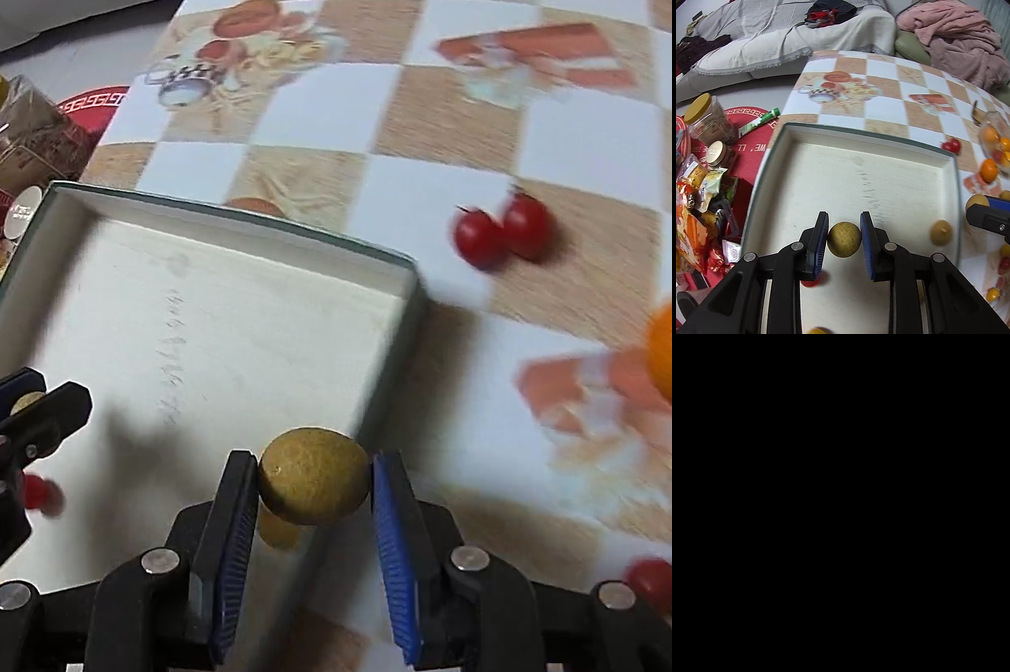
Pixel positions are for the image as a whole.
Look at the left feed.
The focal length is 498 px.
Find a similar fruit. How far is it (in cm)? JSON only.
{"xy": [314, 477], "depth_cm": 11.0}
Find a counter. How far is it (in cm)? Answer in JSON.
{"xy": [405, 113], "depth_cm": 21.5}
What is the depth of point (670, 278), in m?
0.15
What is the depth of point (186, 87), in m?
0.28
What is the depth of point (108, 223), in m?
0.26
